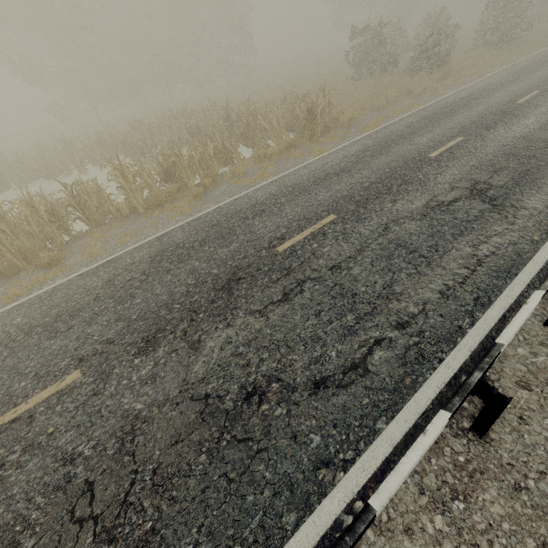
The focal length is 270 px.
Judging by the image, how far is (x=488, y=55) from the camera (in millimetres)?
18844

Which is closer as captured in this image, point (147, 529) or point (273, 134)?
point (147, 529)

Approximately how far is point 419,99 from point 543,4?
1147 inches

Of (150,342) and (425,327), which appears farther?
(150,342)

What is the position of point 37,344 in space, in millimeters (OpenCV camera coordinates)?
(-4374, 1305, 5062)

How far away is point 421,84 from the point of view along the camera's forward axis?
15922 mm

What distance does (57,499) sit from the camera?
306 cm

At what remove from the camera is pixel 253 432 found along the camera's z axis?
3250mm

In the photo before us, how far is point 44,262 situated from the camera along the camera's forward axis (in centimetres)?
765

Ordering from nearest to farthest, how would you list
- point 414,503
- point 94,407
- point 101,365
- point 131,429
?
point 414,503 < point 131,429 < point 94,407 < point 101,365

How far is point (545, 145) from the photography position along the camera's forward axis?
737 centimetres

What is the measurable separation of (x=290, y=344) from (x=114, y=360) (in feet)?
9.36

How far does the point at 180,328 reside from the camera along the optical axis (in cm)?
468

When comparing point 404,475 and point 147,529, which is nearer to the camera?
point 404,475

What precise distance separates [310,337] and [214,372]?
148 centimetres

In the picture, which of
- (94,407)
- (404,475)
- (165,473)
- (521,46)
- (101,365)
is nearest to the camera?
(404,475)

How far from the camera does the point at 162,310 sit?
5.12m

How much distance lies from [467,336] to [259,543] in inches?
135

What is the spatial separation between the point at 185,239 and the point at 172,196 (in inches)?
156

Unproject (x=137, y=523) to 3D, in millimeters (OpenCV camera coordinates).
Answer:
(-1392, 2544, 2793)

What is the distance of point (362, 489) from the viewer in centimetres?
274
